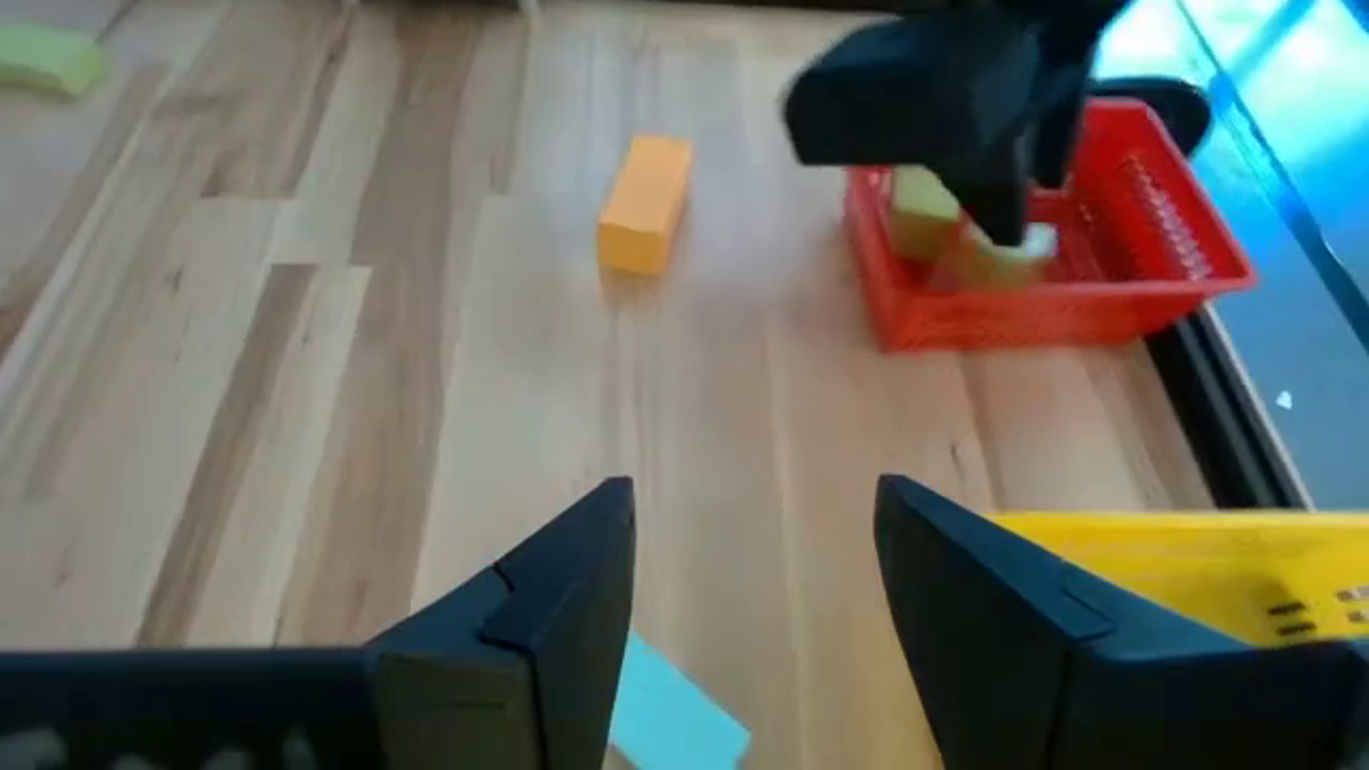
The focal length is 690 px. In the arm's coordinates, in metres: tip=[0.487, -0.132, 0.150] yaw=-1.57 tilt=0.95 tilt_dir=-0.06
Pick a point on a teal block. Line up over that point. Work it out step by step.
Teal block: at (674, 717)
Spot straight below the gripper: (694, 678)
Gap right in the image ≈ -0.006 m
Gap up in the image ≈ -0.012 m
Image right, in the arm's axes = (cos(yaw), sin(yaw)) = (cos(-1.57), sin(-1.57)) = (0.001, -1.000)
Image up, in the arm's axes = (-sin(yaw), cos(yaw)) = (1.000, 0.001)
Move = gap right × image right + gap up × image up = -0.006 × (0.001, -1.000) + (-0.012) × (1.000, 0.001) = (-0.012, 0.006) m
Target = tip + move = (0.487, -0.132) + (-0.012, 0.006) = (0.475, -0.126) m
Distance to move = √((-0.012)² + 0.006²) = 0.013 m
Already lined up (within 0.02 m)? 0.013 < 0.02, so yes
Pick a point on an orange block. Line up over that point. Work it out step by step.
Orange block: at (649, 197)
Spot straight below the gripper: (694, 678)
Gap right in the image ≈ -0.024 m
Gap up in the image ≈ 0.194 m
Image right, in the arm's axes = (cos(yaw), sin(yaw)) = (cos(-1.57), sin(-1.57)) = (0.001, -1.000)
Image up, in the arm's axes = (-sin(yaw), cos(yaw)) = (1.000, 0.001)
Move = gap right × image right + gap up × image up = -0.024 × (0.001, -1.000) + 0.194 × (1.000, 0.001) = (0.194, 0.024) m
Target = tip + move = (0.487, -0.132) + (0.194, 0.024) = (0.681, -0.108) m
Distance to move = √(0.194² + 0.024²) = 0.195 m
Already lined up (within 0.02 m)? 0.195 ≥ 0.02, so no
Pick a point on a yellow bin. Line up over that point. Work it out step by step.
Yellow bin: at (1198, 567)
Spot straight below the gripper: (694, 678)
Gap right in the image ≈ 0.184 m
Gap up in the image ≈ 0.040 m
Image right, in the arm's axes = (cos(yaw), sin(yaw)) = (cos(-1.57), sin(-1.57)) = (0.001, -1.000)
Image up, in the arm's axes = (-sin(yaw), cos(yaw)) = (1.000, 0.001)
Move = gap right × image right + gap up × image up = 0.184 × (0.001, -1.000) + 0.040 × (1.000, 0.001) = (0.040, -0.184) m
Target = tip + move = (0.487, -0.132) + (0.040, -0.184) = (0.527, -0.316) m
Distance to move = √(0.040² + (-0.184)²) = 0.188 m
Already lined up (within 0.02 m)? 0.188 ≥ 0.02, so no
